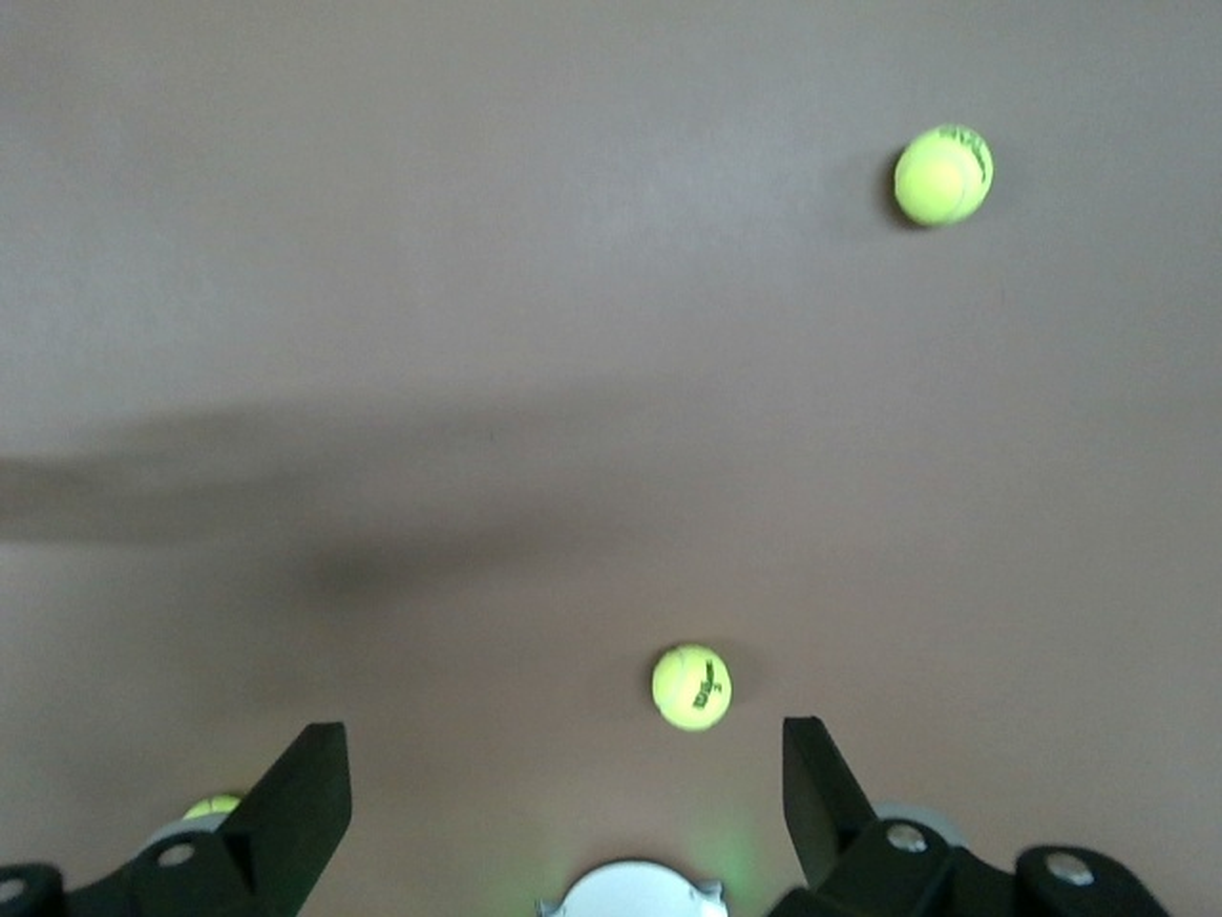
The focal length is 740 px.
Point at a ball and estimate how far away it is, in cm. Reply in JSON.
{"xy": [944, 170], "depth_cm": 51.7}
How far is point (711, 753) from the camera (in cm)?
69.5
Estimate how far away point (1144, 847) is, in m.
0.720
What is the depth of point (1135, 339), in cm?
60.0
